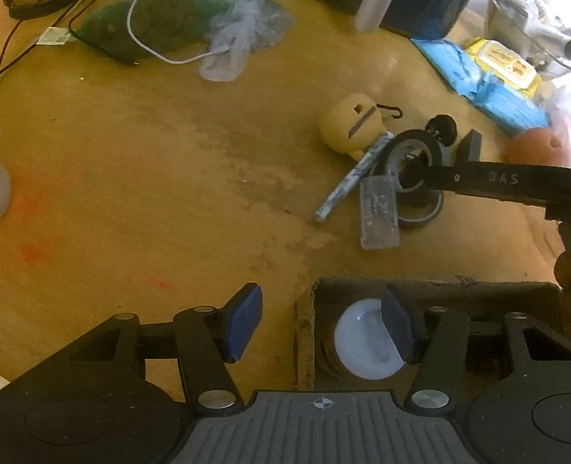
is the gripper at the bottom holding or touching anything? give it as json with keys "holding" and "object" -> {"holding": "unsure", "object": "maybe a round white item between the fingers"}
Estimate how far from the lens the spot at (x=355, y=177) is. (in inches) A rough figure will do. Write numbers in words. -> Thirteen inches.
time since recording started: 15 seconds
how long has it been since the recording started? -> it's been 15 seconds since the recording started.
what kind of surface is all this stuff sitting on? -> a wooden tabletop
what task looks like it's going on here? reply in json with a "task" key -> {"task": "probably moving small items into or out of a box"}
